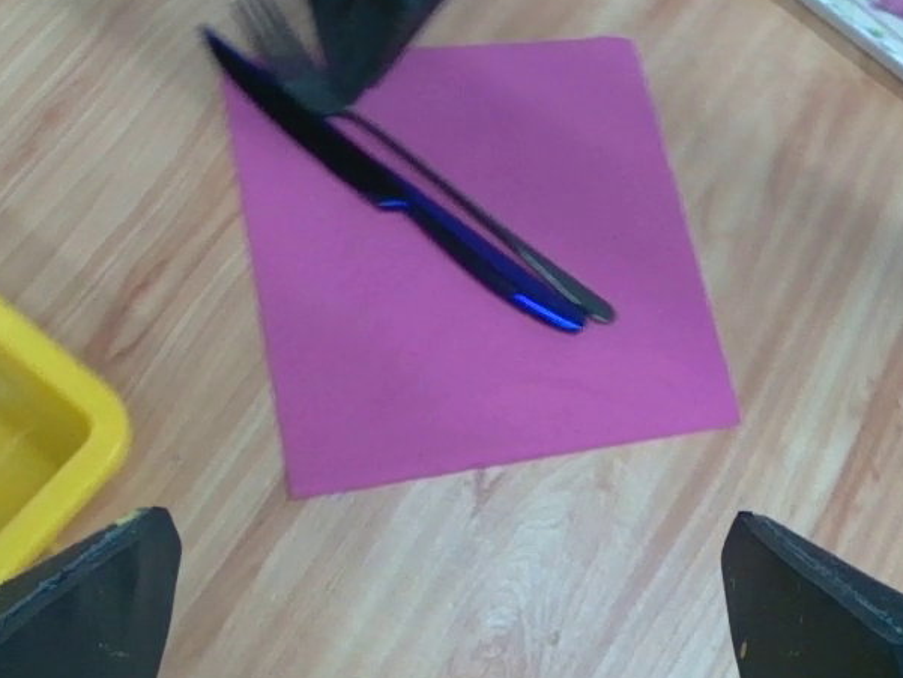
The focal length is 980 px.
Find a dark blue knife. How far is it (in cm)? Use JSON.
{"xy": [352, 164], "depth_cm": 42.9}
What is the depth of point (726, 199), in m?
0.467
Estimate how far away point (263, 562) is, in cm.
38.0
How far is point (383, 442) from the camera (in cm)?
40.2
